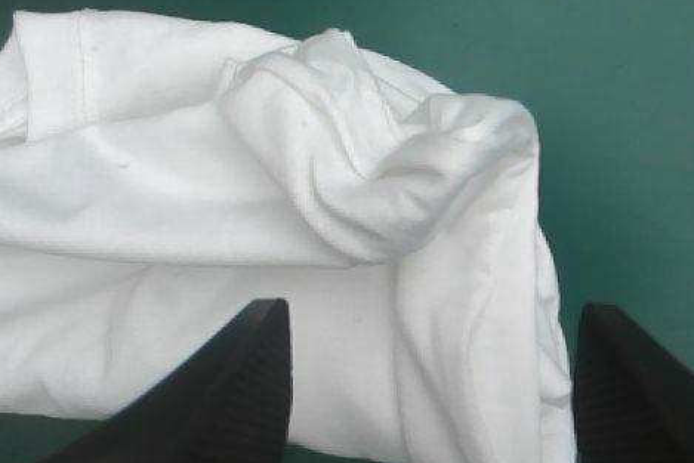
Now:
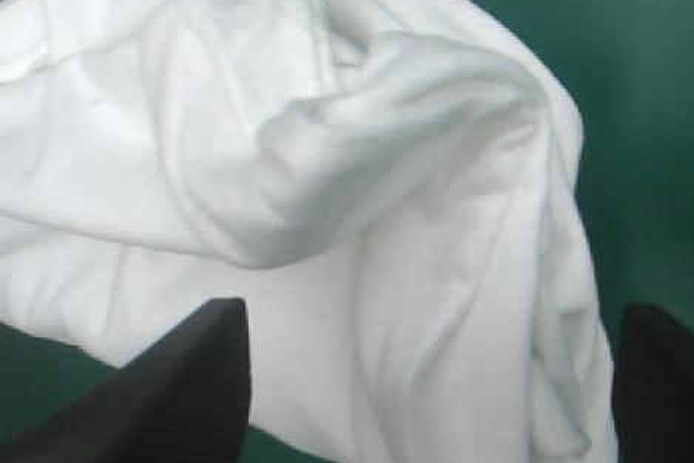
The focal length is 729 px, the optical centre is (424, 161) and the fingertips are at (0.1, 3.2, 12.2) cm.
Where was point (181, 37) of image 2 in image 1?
[289, 98]
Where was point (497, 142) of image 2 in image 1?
[507, 172]
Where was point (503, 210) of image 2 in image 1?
[510, 221]
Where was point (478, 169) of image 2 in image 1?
[492, 192]
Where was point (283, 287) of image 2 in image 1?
[319, 301]
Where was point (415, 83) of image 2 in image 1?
[500, 118]
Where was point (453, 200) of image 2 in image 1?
[472, 217]
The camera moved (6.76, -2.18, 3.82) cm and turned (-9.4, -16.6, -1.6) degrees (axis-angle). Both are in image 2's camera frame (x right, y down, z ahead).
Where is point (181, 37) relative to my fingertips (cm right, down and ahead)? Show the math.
Match in image 1: (289, 98)
Lens distortion: small
With the camera's turn undone = (289, 98) rotated by (9.4, 16.6, 1.6) degrees = (505, -26)
Shift in x = 505 - 181 = 324 px
Pixels from centre = 505 - 424 = 81 px
Depth = (focal length * move right - pixels from centre * move ahead) / shift = (729 * 6.76 - 81 * 3.82) / 324 = (4928.04 - 309.42) / 324 = 4618.62 / 324 = 14.3 cm
Right of the camera = (x - centre x) * depth / focal length = (181 - 424) * 14.3 / 729 = -4.8 cm
Down from the camera = (y - centre y) * depth / focal length = (37 - 161) * 14.3 / 729 = -2.4 cm
Offset = (right, down, depth) - fingertips = (-4.8, -2.4, 14.3) - (0.1, 3.2, 12.2) = (-4.9, -5.6, 2.1) cm
Would the fingertips close on that exact spot? no
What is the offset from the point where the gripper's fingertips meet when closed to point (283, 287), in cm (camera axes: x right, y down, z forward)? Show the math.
Match in image 1: (319, 301)
Lens distortion: small
With the camera's turn undone = (319, 301) rotated by (9.4, 16.6, 1.6) degrees = (530, 179)
Shift in x = 530 - 283 = 247 px
Pixels from centre = 530 - 424 = 106 px
Depth = (focal length * move right - pixels from centre * move ahead) / shift = (729 * 6.76 - 106 * 3.82) / 247 = (4928.04 - 404.92) / 247 = 4523.12 / 247 = 18.3 cm
Right of the camera = (x - centre x) * depth / focal length = (283 - 424) * 18.3 / 729 = -3.5 cm
Down from the camera = (y - centre y) * depth / focal length = (287 - 161) * 18.3 / 729 = 3.2 cm
Offset = (right, down, depth) - fingertips = (-3.5, 3.2, 18.3) - (0.1, 3.2, 12.2) = (-3.6, 0.0, 6.1) cm
Would the fingertips close on that exact spot? no
